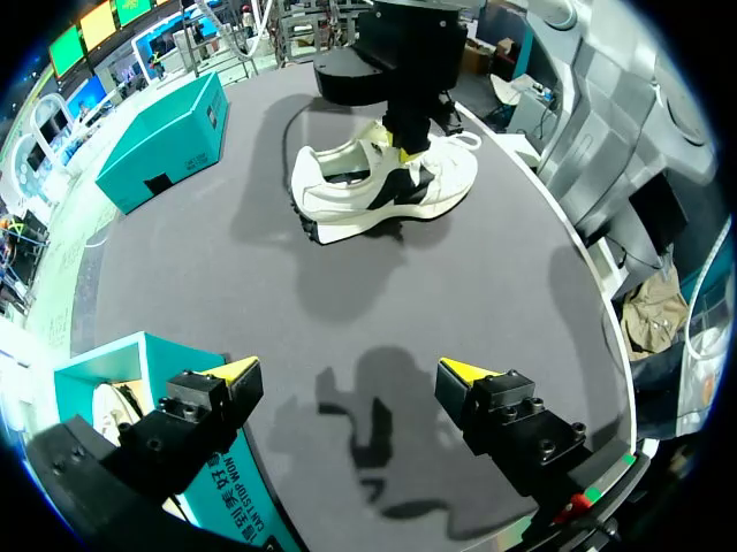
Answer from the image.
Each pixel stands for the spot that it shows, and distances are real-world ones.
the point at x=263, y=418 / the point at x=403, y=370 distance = 176 millimeters.
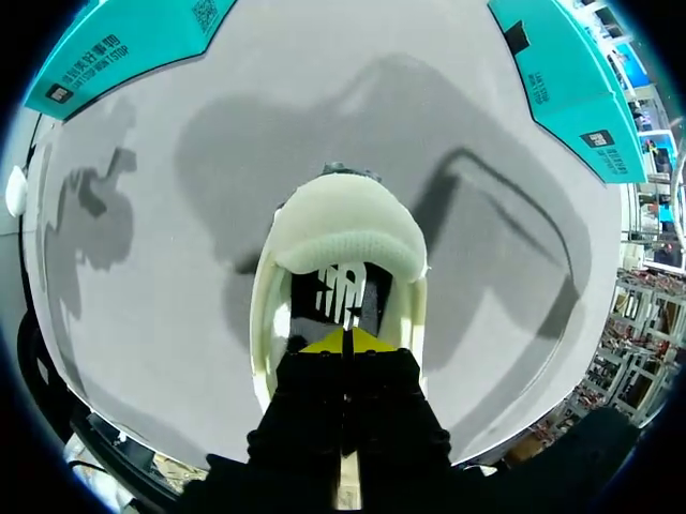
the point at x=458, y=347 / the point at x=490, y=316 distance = 49 millimeters.
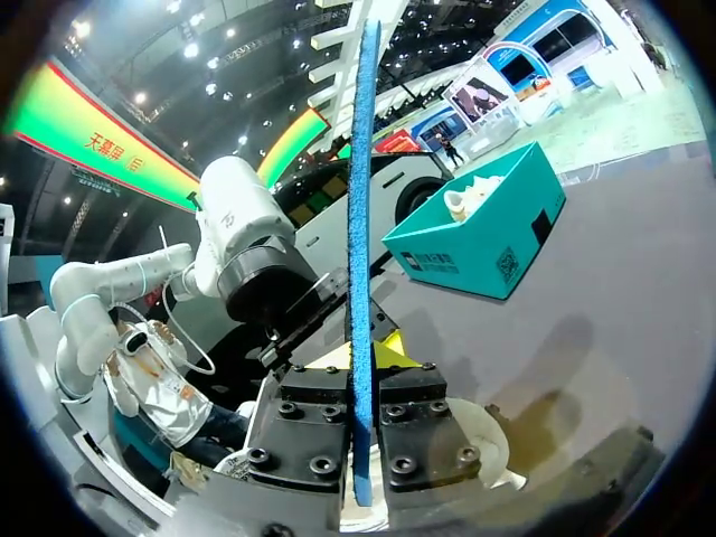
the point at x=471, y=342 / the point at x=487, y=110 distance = 7084 millimeters.
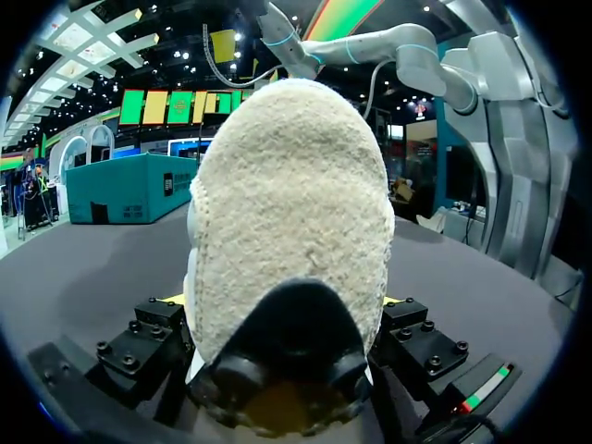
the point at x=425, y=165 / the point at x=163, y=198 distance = 4481 millimeters.
